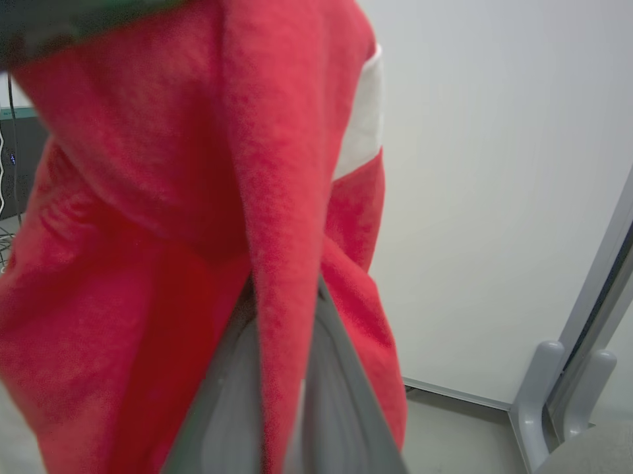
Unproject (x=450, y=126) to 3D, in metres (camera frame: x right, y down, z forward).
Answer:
(0.200, -0.166, 0.500)

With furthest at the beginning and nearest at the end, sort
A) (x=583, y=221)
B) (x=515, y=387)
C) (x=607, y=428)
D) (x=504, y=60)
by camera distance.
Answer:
(x=515, y=387) → (x=583, y=221) → (x=504, y=60) → (x=607, y=428)

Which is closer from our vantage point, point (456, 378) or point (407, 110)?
point (407, 110)

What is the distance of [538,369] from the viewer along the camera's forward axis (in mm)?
605

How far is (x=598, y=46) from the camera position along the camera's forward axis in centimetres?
42.1

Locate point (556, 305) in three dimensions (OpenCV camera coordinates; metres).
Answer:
(0.397, 0.114, 0.560)

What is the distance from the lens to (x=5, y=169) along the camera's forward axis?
1312 millimetres

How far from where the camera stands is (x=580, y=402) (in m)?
0.603

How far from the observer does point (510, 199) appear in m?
0.517

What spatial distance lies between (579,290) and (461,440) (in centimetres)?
36.6

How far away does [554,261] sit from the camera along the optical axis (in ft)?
1.754

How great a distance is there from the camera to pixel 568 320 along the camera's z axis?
0.565 m

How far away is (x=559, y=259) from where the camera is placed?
53.1cm

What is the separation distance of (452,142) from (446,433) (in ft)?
1.871

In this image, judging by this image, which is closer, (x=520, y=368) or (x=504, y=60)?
(x=504, y=60)

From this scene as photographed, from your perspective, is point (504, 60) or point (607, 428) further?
point (504, 60)

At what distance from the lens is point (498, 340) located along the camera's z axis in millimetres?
608

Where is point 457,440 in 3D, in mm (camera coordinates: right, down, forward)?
(279, 406, 657)

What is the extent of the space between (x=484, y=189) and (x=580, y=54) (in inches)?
8.13

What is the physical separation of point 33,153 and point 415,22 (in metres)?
1.772

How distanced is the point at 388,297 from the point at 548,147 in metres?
0.348

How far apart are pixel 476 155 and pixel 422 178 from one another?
3.22 inches

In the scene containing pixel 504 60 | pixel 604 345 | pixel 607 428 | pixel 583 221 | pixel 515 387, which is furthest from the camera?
pixel 515 387
